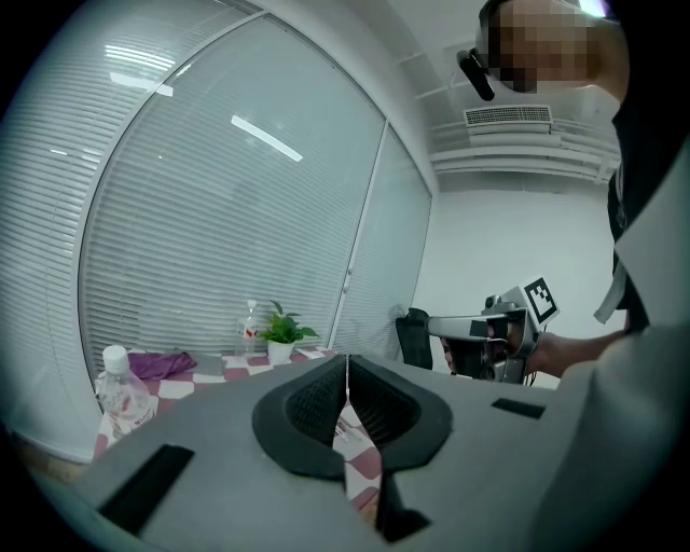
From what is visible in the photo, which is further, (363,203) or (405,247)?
(405,247)

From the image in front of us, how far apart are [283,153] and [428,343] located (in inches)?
74.06

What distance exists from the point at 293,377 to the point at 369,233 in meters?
1.017

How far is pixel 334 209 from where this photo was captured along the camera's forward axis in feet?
2.636

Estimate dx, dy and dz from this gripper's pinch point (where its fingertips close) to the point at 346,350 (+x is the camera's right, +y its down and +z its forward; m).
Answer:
(-0.007, 0.462, 0.926)

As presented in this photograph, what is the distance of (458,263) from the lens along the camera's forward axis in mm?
1513

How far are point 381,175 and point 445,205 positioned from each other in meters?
1.178

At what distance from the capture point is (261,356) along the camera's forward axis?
1.868 ft

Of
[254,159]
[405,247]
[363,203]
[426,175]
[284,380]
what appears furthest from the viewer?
[426,175]

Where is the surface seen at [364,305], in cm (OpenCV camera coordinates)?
(12.7, 21.4, 110.1)

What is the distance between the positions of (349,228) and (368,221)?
0.586 feet

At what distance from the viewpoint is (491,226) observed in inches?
54.57

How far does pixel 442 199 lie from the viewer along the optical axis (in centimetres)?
174.0

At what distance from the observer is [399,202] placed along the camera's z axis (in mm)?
1242

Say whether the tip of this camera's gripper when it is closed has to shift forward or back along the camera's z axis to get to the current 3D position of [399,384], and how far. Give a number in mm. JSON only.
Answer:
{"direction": "back", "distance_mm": 45}

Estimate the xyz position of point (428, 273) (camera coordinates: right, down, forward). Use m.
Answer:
(0.894, -0.014, 1.662)

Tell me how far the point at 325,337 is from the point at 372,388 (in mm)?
860

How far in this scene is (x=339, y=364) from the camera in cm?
9.4

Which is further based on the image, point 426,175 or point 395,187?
point 426,175

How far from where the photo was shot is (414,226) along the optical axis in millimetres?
1484

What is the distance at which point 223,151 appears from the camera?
407 mm

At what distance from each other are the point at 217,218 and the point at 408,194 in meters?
1.438

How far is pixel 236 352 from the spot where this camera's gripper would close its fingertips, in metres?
0.590

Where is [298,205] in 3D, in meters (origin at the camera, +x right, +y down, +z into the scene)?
(-0.211, -0.303, 0.663)

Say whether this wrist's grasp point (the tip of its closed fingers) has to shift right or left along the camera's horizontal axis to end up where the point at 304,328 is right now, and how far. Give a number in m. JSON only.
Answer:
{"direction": "left", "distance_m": 0.176}

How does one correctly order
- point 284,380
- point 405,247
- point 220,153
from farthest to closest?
point 405,247, point 220,153, point 284,380

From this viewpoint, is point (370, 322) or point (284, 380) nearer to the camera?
point (284, 380)
